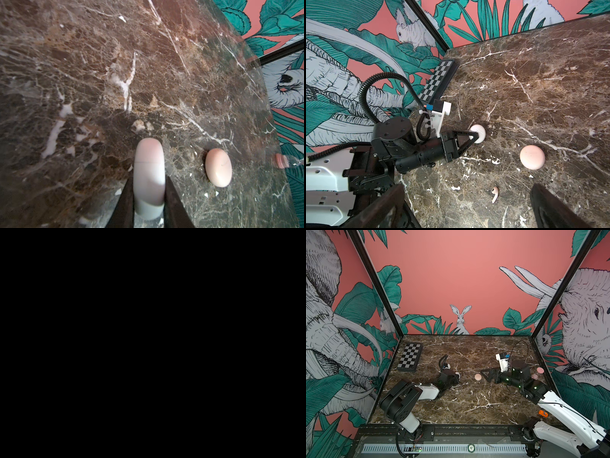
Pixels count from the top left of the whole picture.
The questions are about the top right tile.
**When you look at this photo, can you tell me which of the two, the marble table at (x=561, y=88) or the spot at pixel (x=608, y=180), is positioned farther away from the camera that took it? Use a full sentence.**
Of the two, the marble table at (x=561, y=88) and the spot at pixel (x=608, y=180), the farther is the marble table at (x=561, y=88).

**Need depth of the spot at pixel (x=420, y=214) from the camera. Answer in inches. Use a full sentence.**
In camera coordinates, the spot at pixel (x=420, y=214) has a depth of 15.3 in.

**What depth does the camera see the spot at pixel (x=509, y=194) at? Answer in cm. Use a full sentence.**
From where the picture was taken, the spot at pixel (x=509, y=194) is about 27.2 cm away.

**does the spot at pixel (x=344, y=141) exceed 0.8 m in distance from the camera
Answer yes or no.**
no

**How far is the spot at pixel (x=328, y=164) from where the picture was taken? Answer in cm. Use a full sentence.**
The spot at pixel (x=328, y=164) is at a depth of 24.1 cm.

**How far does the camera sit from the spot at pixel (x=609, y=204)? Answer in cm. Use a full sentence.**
The distance between the lens and the spot at pixel (x=609, y=204) is 18.4 cm.

